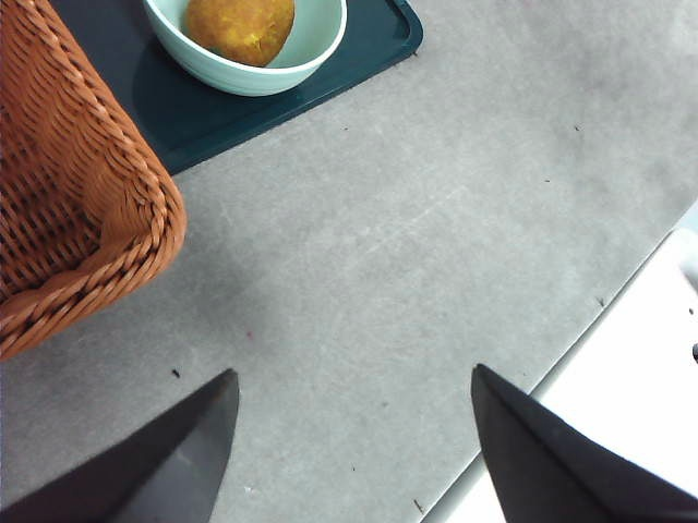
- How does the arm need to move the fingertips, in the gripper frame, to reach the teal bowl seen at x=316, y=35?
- Left by 27 mm, up by 96 mm, forward by 243 mm
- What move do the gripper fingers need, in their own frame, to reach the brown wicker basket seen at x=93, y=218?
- Left by 137 mm, up by 2 mm, forward by 144 mm
